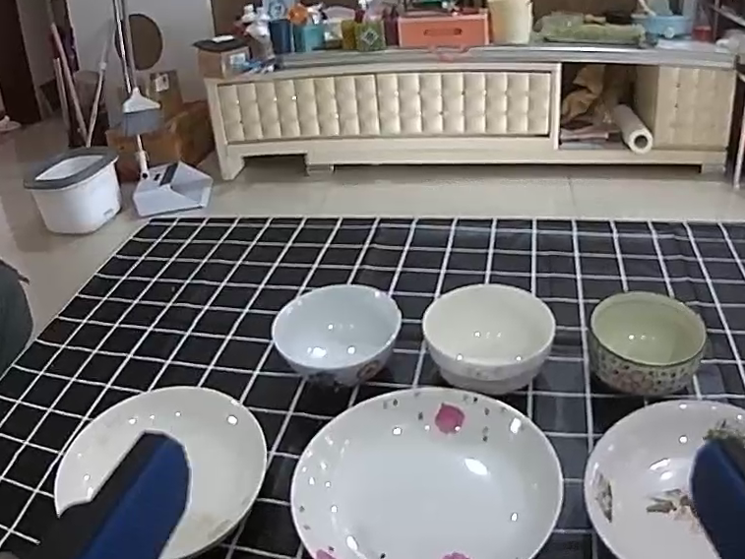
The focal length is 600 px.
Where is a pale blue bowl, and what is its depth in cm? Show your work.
Pixel: (336, 333)
Edge pixels: (272, 336), (398, 336)
Apparent span = 398 - 272 = 126 px
Real span ≈ 11.2 cm
Distance from the camera = focal length * real span / apparent span = 600 * 11.2 / 126 = 53.3 cm
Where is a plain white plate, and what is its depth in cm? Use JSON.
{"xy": [222, 466], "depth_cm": 43.4}
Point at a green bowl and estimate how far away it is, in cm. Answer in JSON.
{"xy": [648, 342], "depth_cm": 52.5}
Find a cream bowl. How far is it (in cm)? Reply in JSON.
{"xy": [486, 335], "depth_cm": 54.5}
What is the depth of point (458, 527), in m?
0.393
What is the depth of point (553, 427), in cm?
47.7
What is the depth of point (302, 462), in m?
0.409
